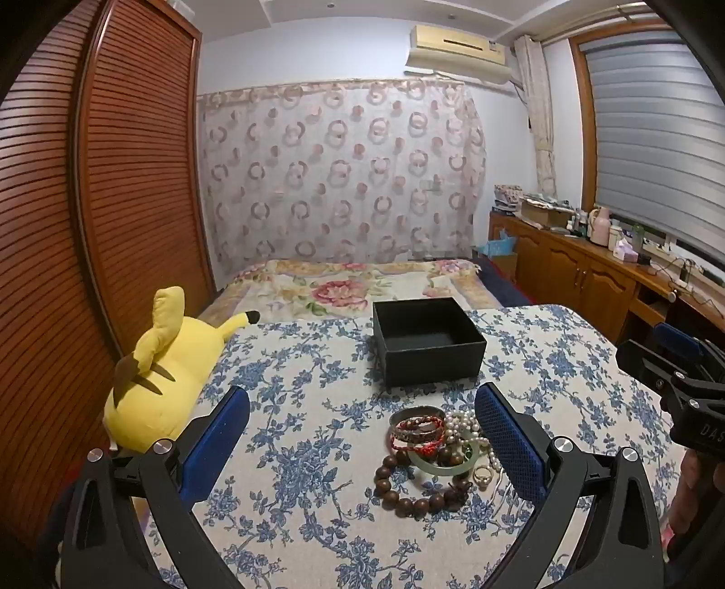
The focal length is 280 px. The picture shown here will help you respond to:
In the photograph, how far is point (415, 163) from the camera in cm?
197.2

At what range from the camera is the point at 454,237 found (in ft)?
7.336

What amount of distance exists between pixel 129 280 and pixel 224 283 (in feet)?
5.530

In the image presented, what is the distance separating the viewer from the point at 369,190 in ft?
6.737

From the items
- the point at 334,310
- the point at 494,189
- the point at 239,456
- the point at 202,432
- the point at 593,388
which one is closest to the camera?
the point at 202,432

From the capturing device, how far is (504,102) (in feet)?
5.658

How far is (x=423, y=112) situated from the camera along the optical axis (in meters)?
1.775

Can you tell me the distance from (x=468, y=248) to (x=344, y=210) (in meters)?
1.112

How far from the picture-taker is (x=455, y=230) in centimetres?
220.8

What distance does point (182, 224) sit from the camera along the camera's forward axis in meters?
0.986

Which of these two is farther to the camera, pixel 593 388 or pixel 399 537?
pixel 593 388

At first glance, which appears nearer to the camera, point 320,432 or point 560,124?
point 320,432

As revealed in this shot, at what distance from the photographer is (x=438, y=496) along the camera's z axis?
0.639ft

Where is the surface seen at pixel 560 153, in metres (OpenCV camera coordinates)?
(1.591, -1.240, 1.554)

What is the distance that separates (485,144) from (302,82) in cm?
159.3

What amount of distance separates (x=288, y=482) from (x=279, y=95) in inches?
92.68

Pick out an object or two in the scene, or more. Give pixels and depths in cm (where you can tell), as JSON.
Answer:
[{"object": "open black box", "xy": [427, 345]}, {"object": "table", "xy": [588, 385], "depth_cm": 29.2}]

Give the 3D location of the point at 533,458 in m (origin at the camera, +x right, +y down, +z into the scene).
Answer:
(0.049, 0.043, 0.060)
